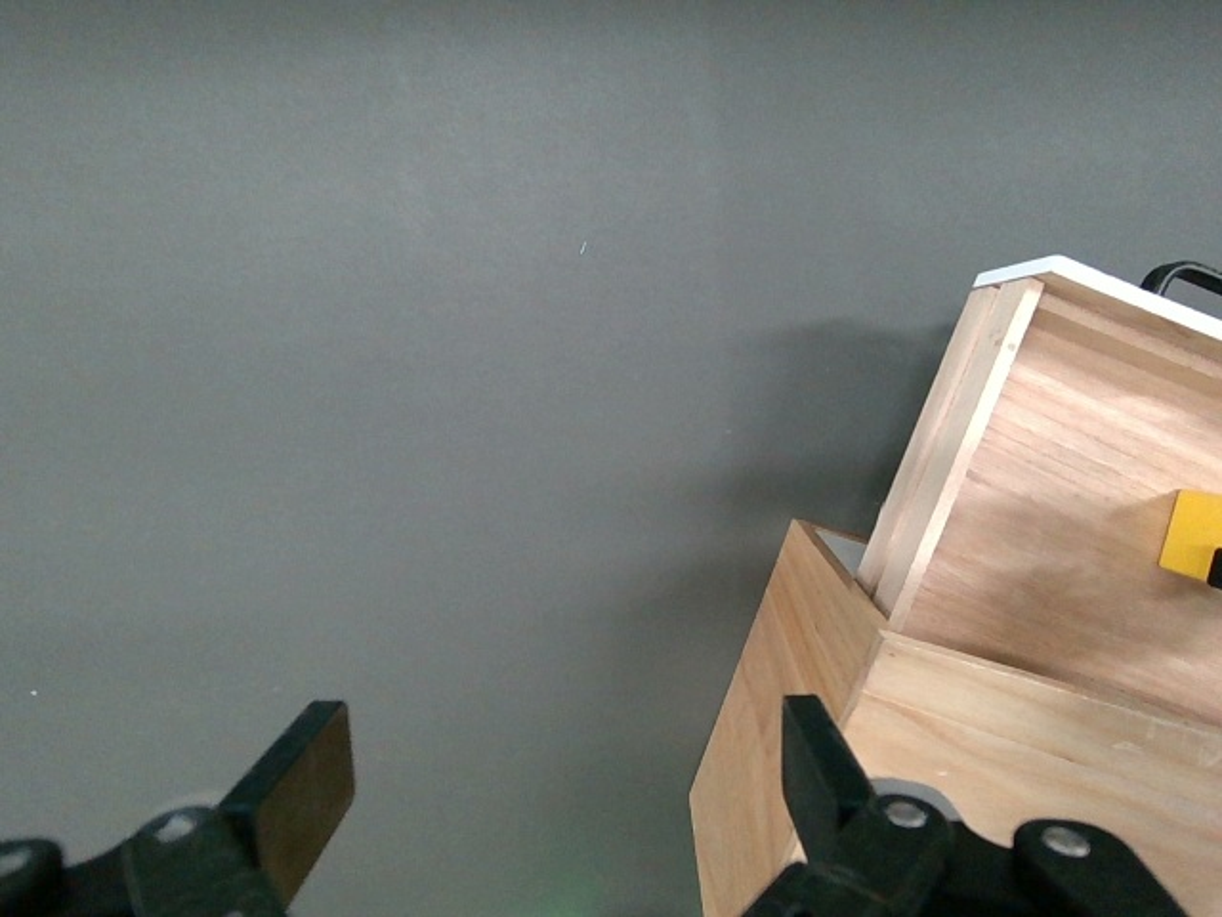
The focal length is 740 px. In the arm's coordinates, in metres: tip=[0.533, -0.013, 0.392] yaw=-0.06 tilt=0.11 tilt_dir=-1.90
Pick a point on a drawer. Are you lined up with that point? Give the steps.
Drawer: pixel (1068, 497)
Where the gripper would land: (619, 445)
Gap right in the image ≈ 0.275 m
Gap up in the image ≈ -0.017 m
Image right, in the arm's axes = (cos(yaw), sin(yaw)) = (cos(-0.06), sin(-0.06)) = (0.998, -0.060)
Image up, in the arm's axes = (-sin(yaw), cos(yaw)) = (0.060, 0.998)
Move = gap right * image right + gap up * image up = 0.275 * (0.998, -0.060) + (-0.017) * (0.060, 0.998) = (0.273, -0.033) m
New position = tip + move = (0.533, -0.013) + (0.273, -0.033) = (0.806, -0.046) m
Length of the move = sqrt(0.273^2 + (-0.033)^2) = 0.275 m
Lined up (within 0.02 m)? 0.275 >= 0.02, so no
